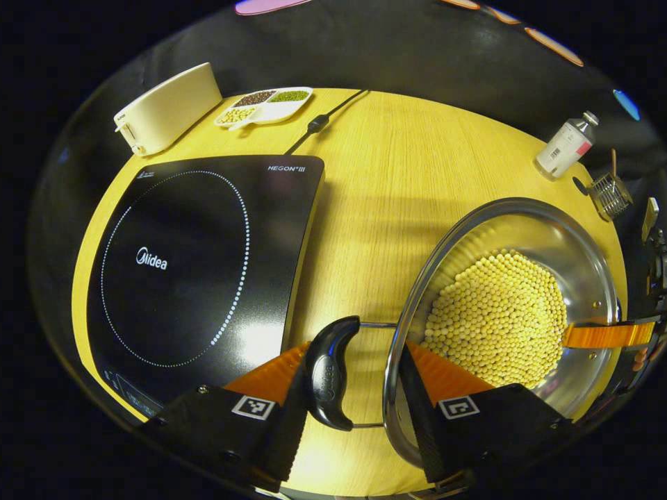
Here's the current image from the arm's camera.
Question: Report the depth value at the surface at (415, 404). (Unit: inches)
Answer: approximately 2.8 inches

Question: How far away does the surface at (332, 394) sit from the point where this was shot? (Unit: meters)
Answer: approximately 0.096 meters

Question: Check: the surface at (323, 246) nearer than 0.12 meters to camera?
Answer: no

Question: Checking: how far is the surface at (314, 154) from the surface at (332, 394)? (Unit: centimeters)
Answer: approximately 26.5 centimeters

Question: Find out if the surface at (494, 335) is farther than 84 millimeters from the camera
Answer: yes

